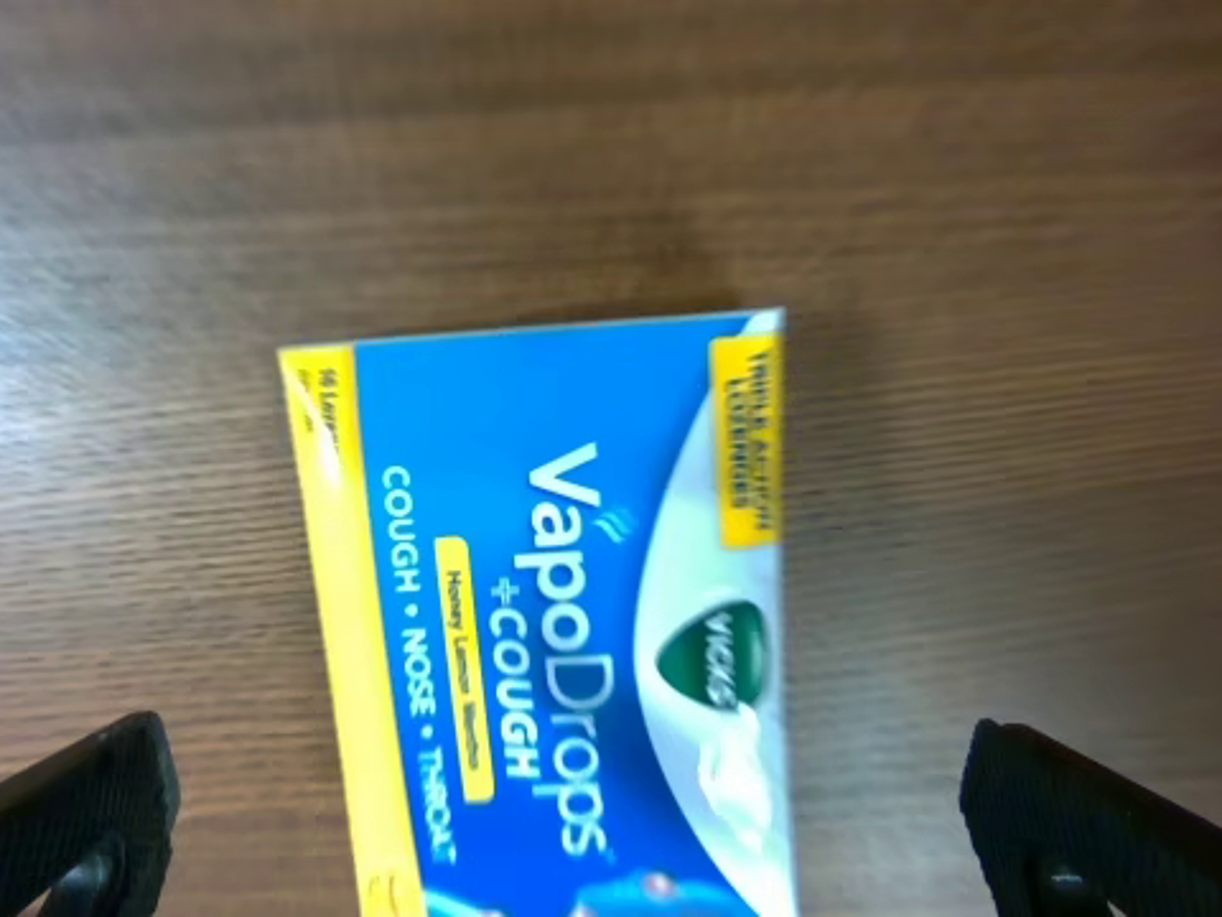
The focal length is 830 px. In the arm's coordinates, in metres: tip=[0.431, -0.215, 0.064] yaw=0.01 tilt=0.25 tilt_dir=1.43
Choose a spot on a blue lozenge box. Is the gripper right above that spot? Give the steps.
Blue lozenge box: pixel (538, 462)
Where the gripper would land: (581, 622)
Gap right in the image ≈ -0.007 m
Gap up in the image ≈ 0.026 m
Image right, in the arm's axes = (cos(yaw), sin(yaw)) = (cos(0.01), sin(0.01)) = (1.000, 0.010)
Image up, in the arm's axes = (-sin(yaw), cos(yaw)) = (-0.010, 1.000)
Move = gap right × image right + gap up × image up = -0.007 × (1.000, 0.010) + 0.026 × (-0.010, 1.000) = (-0.007, 0.026) m
New position = tip + move = (0.431, -0.215) + (-0.007, 0.026) = (0.424, -0.189) m
Distance to move = √((-0.007)² + 0.026²) = 0.027 m
Lined up (within 0.02 m)? 0.027 ≥ 0.02, so no
